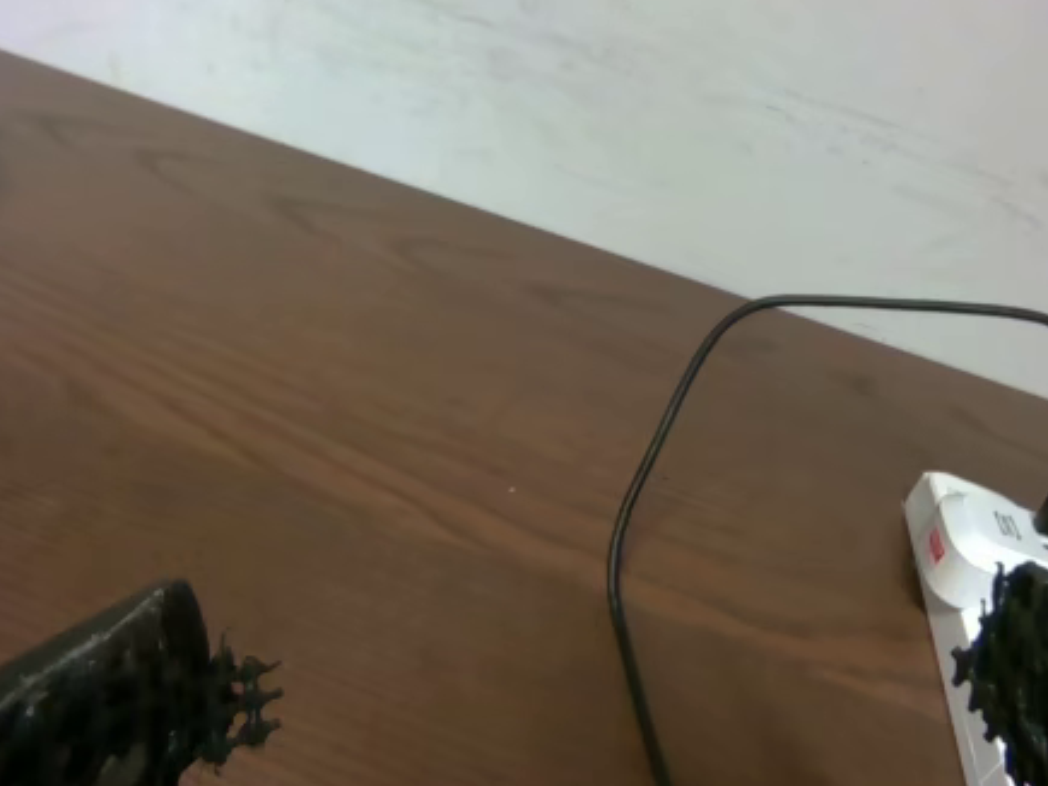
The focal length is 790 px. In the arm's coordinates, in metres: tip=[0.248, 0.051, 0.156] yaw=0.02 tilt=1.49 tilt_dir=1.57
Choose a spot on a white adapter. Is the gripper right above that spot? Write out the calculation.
White adapter: pixel (974, 536)
Spot straight below the gripper: below the image
Error right in the image: about 0.191 m
Error up in the image: about 0.185 m
Image right, in the arm's axes = (cos(yaw), sin(yaw)) = (cos(0.02), sin(0.02)) = (1.000, 0.020)
Image up, in the arm's axes = (-sin(yaw), cos(yaw)) = (-0.020, 1.000)
Move = error right * image right + error up * image up = 0.191 * (1.000, 0.020) + 0.185 * (-0.020, 1.000) = (0.187, 0.189) m
New position = tip + move = (0.248, 0.051) + (0.187, 0.189) = (0.435, 0.240) m
Distance to move = sqrt(0.187^2 + 0.189^2) = 0.266 m
Lined up (within 0.02 m)? 0.266 >= 0.02, so no
